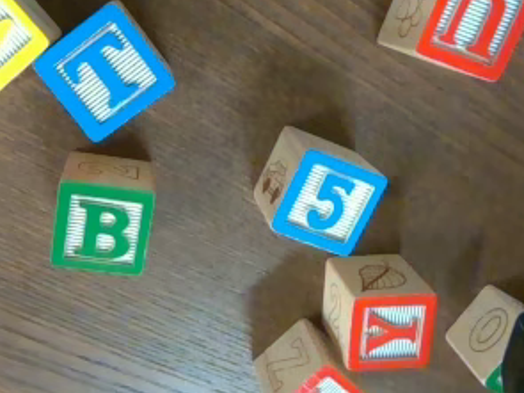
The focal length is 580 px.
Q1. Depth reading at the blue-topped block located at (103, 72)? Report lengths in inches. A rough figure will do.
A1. 7

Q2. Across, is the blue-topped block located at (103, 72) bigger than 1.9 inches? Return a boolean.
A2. false

